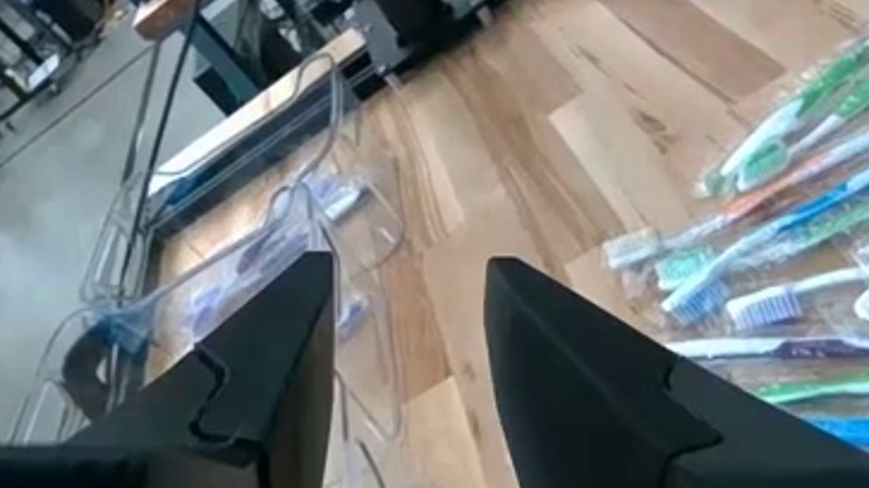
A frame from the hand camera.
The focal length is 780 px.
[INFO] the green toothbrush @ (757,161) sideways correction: Right: 21.4 cm
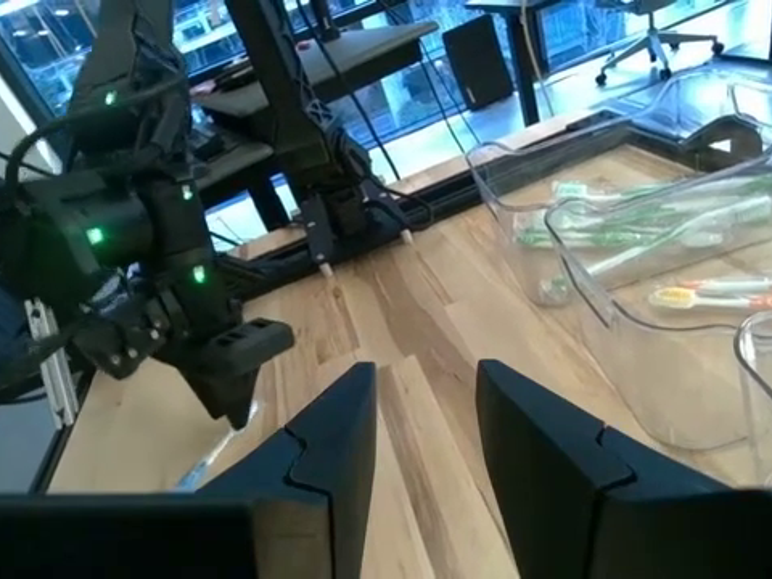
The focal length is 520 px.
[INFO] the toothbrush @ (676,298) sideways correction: Right: 21.2 cm
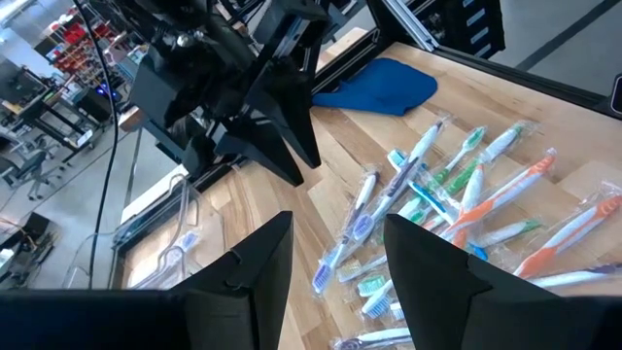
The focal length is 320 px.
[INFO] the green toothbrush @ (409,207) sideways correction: Right: 10.5 cm
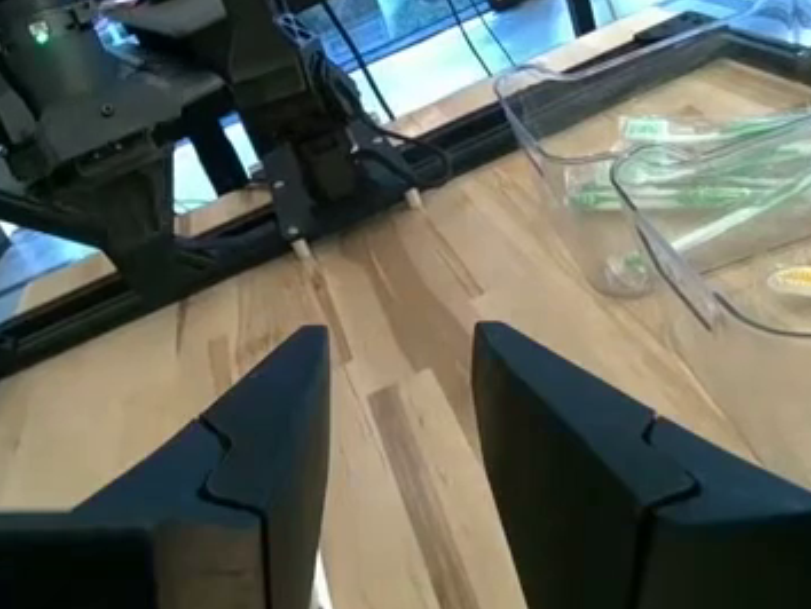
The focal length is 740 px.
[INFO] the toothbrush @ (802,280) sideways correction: Right: 23.6 cm
